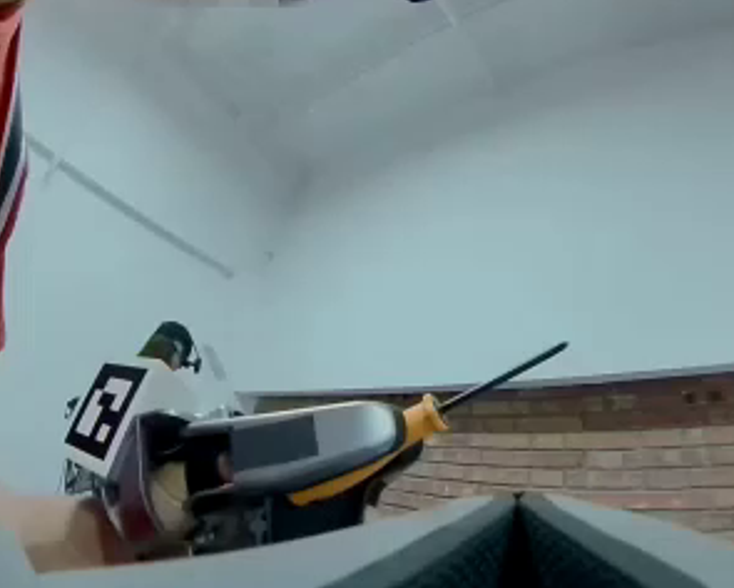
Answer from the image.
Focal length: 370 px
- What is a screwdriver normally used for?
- Turning screws
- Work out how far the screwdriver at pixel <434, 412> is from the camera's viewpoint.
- 0.5 feet
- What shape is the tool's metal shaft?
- It is long, thin and straight.
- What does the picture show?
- A gripper with a black-and-white marker holds a tool with a thin dark shaft in a room with pale walls and some brickwork.
